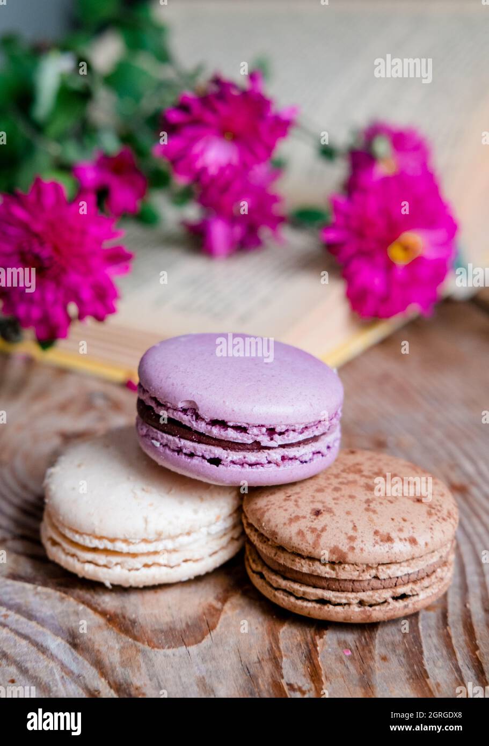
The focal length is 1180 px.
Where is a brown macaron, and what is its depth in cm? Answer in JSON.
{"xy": [352, 539], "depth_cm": 24.6}
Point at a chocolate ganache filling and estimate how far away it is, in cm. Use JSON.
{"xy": [203, 437], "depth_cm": 25.3}
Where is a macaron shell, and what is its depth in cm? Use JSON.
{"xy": [354, 514], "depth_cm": 25.2}
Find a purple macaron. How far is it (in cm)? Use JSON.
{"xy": [238, 409], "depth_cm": 24.9}
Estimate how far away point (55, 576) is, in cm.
26.8
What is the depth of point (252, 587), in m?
0.266
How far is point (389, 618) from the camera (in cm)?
25.1
